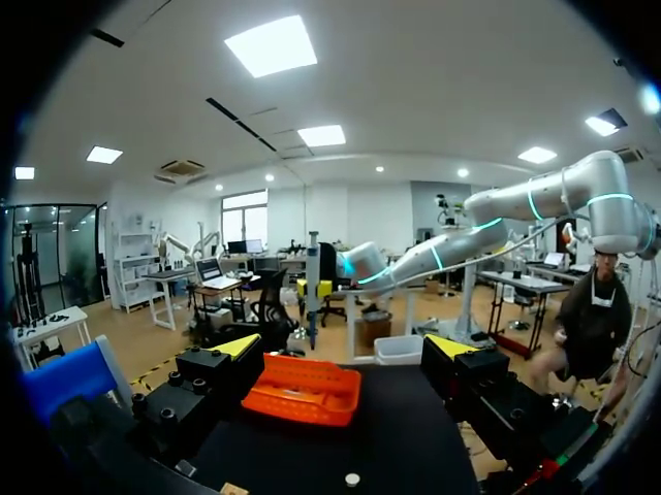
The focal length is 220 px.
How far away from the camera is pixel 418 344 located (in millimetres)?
1681

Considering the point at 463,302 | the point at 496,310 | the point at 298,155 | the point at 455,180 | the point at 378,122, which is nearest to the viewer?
the point at 463,302

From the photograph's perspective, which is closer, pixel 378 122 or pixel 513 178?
pixel 378 122

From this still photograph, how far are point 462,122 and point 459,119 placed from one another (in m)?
0.09

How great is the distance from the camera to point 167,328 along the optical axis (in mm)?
2258

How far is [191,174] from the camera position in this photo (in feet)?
11.43

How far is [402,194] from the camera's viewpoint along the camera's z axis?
5085 millimetres

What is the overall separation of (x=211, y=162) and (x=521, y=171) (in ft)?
20.21

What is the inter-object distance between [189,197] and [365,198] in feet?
15.04

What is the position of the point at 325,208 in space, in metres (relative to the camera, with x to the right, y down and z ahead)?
(-0.380, -1.190, 5.224)

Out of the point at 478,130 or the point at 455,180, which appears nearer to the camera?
the point at 478,130

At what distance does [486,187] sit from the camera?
4.84 metres

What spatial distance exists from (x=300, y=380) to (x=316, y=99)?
2430 millimetres

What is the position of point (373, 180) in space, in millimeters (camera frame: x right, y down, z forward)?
(779, -1886, 5110)

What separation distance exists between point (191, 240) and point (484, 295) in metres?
6.92

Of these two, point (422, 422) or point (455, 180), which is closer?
point (422, 422)

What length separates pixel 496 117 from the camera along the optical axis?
1.75 metres

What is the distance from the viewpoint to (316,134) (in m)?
2.68

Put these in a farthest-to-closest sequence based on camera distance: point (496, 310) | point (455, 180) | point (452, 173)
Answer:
1. point (455, 180)
2. point (452, 173)
3. point (496, 310)

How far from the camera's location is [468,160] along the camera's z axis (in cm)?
325.9

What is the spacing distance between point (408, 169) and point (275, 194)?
331.7 centimetres

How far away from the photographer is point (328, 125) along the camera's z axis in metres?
2.51

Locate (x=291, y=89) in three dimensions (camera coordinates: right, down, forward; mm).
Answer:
(-487, -1654, 1636)
